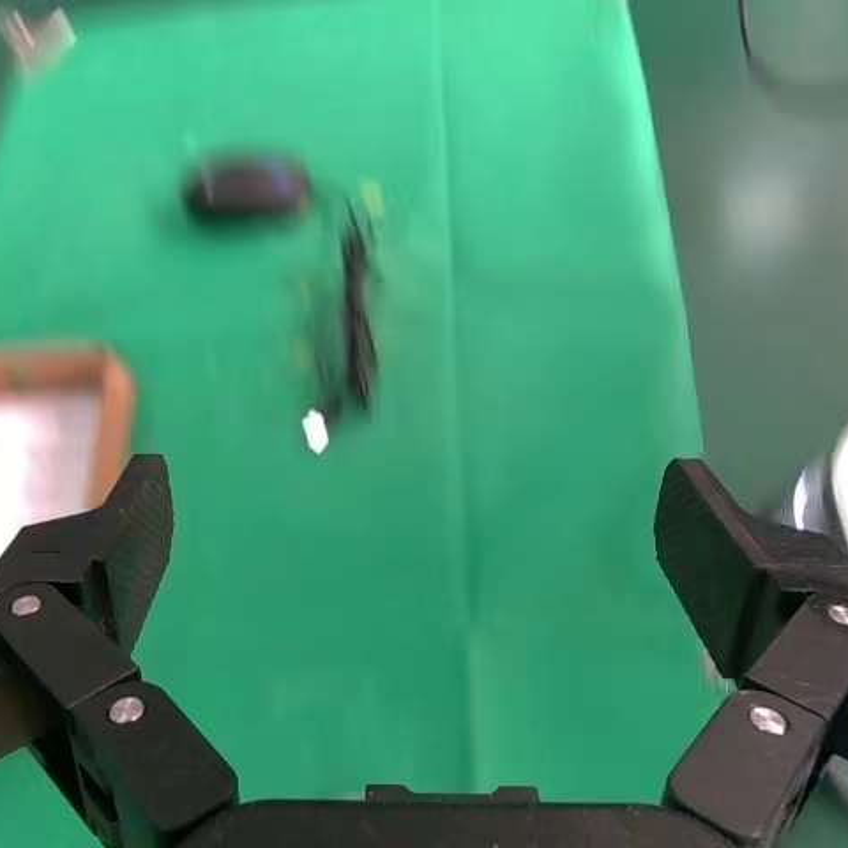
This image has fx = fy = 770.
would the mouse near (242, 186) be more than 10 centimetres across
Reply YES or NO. NO.
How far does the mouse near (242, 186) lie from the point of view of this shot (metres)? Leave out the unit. 0.571
